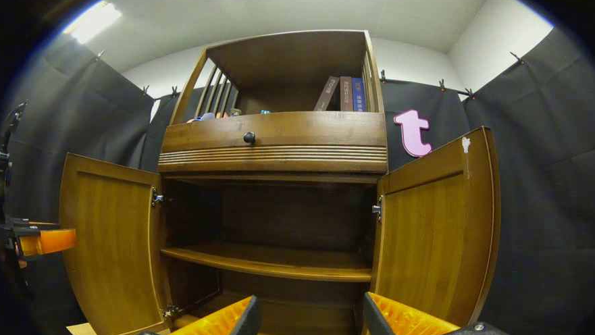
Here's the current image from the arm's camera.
- the point seen at (279, 93) further from lens than the spot at pixel (165, 186)
Answer yes or no.
- yes
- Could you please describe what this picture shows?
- A wooden cabinet stands with its two lower doors open and its shelves bare, with a few books in the open space above its drawer, dark curtains behind it and orange gripper fingers in the foreground.
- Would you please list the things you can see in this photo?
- Wooden cabinet, books, pink letter t, dark curtains, clips, ceiling light, orange gripper fingers
- The shoe cabinet seen at (273, 218) vs the spot at pixel (305, 333), which is nearer the lens?
- Should be the spot at pixel (305, 333).
- Is the spot at pixel (285, 132) nearer than 30 cm to the camera or not? Answer yes or no.
- no
